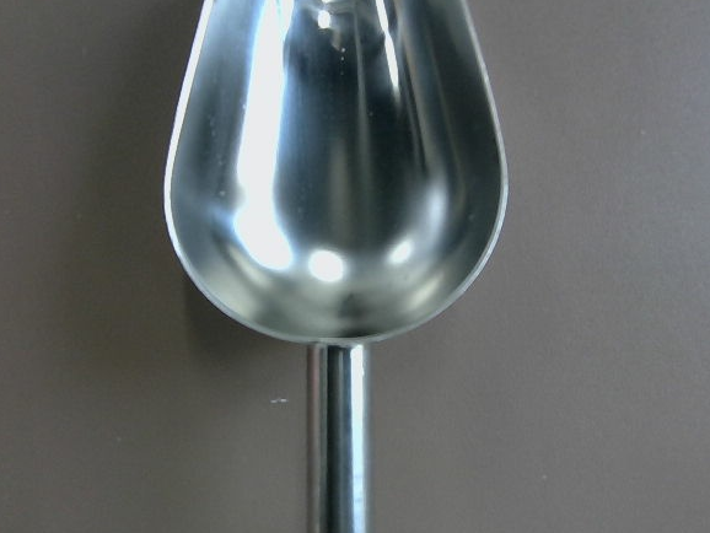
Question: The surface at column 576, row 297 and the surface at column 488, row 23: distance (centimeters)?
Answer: My estimate is 10.3 centimeters.

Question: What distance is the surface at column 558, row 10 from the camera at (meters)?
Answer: It's 0.200 meters away.

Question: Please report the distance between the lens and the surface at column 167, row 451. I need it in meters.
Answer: Estimated at 0.207 meters.

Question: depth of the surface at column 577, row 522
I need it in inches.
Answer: 7.9 inches, roughly.

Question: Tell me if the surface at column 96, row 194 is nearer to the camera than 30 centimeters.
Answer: yes

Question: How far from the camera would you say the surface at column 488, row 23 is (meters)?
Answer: The camera is 0.201 meters from the surface at column 488, row 23.

